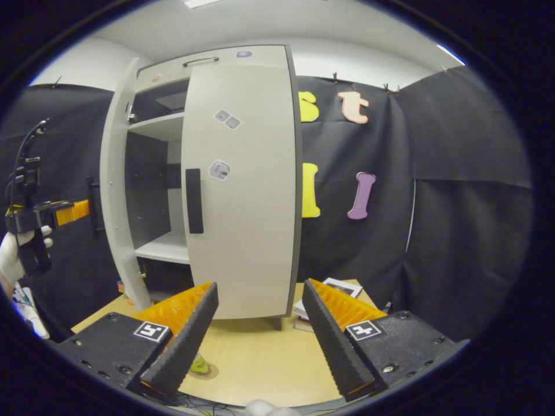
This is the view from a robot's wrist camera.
Nearer to camera: the point at [340, 215], or the point at [299, 309]? Answer in a sentence.
In the comparison between the point at [340, 215] and the point at [299, 309], the closer to the camera is the point at [299, 309].
How far from the camera would you say the point at [224, 343] is (metres)? Answer in a sentence.
The point at [224, 343] lies at roughly 0.425 m from the camera.
Which is the more distant of the point at [372, 321] and the point at [334, 115]? Answer in a sentence.
Measured from the camera, the farther of the point at [372, 321] and the point at [334, 115] is the point at [334, 115].
Tell which is farther away: the point at [377, 300] or the point at [294, 212]. Answer in a sentence.
In terms of distance to the camera, between the point at [377, 300] and the point at [294, 212] the larger belongs to the point at [377, 300].
How far does the point at [224, 343] sit from the point at [377, 300] (metres)? Answer in a sentence.
The 3D distance between the point at [377, 300] and the point at [224, 343] comes to 1.120 m.
